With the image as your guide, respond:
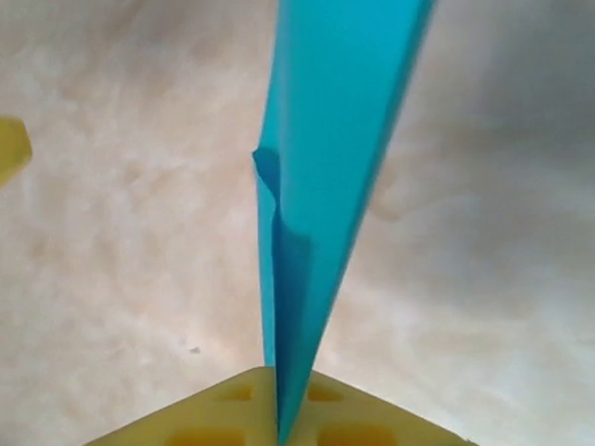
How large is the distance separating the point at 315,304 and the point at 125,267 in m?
0.266

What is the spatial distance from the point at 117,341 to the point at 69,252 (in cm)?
7.3

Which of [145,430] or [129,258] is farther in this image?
[129,258]

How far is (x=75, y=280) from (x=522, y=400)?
0.901 ft

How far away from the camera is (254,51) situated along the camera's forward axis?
0.251 meters

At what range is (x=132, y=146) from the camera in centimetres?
30.5

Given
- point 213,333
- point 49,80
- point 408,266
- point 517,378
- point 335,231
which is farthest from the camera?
point 49,80

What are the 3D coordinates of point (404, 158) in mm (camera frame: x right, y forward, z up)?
(43, 210, 26)

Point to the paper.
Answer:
(352, 73)

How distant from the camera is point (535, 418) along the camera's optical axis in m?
0.186

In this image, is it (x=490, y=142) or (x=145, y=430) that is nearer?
(x=145, y=430)

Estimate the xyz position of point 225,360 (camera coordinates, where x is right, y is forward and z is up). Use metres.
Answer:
(-0.037, 0.268, -0.070)

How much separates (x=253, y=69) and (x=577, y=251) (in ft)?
0.529

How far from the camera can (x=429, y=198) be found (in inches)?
8.04

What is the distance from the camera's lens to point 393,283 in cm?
21.4

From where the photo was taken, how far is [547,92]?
17.9 centimetres

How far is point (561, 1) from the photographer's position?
0.176 meters

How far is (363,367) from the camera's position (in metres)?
0.223
